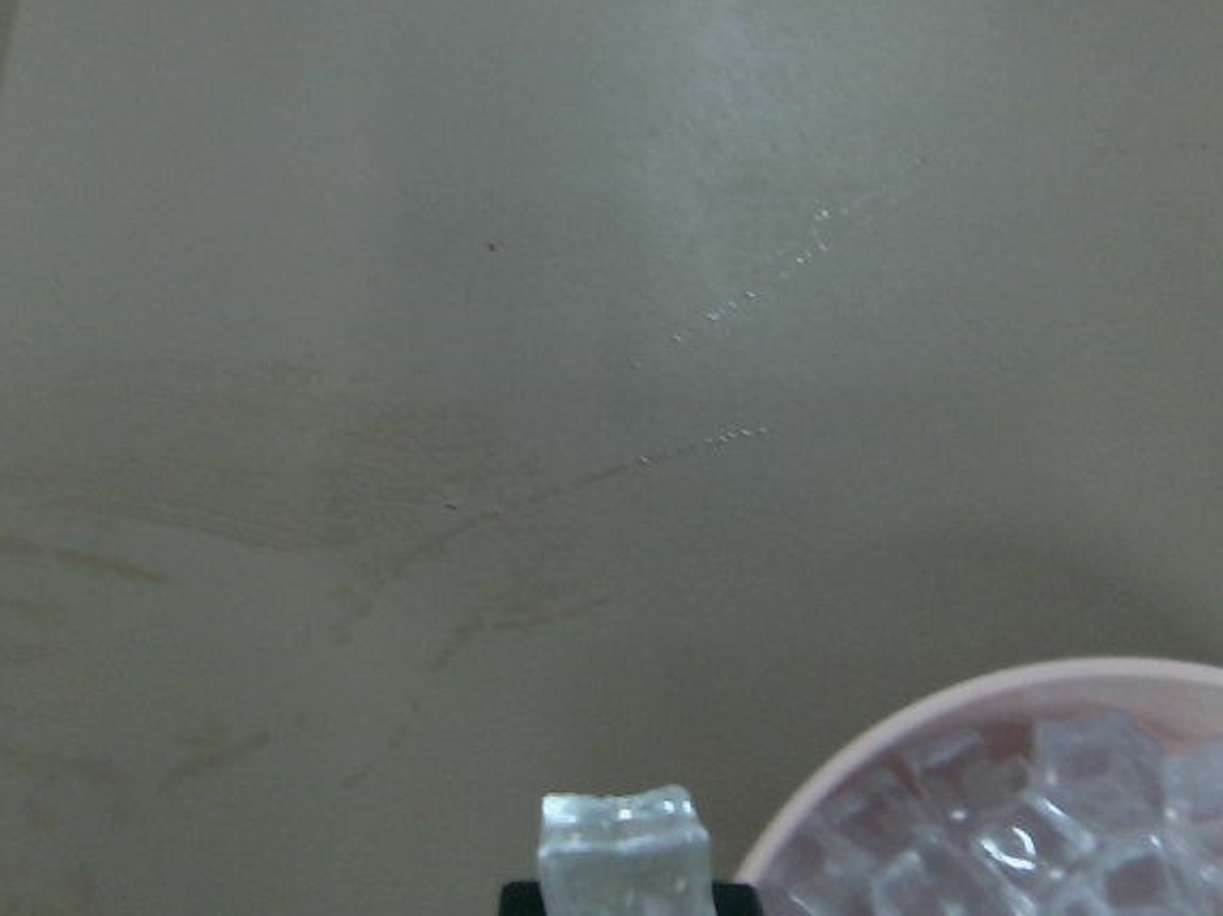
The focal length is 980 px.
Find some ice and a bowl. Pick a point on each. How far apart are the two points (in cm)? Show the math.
Ice: at (623, 853), depth ≈ 14.8 cm
Bowl: at (1172, 697), depth ≈ 22.1 cm
Gap across the image ≈ 13.0 cm
Depth gap = 22.1 - 14.8 = 7.3 cm
Total distance = √(gap across the image² + depth gap²) = √(13.0² + 7.3²) = 14.9 cm
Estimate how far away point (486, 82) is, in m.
0.381
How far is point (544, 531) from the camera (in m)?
0.330
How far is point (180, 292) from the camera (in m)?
0.370
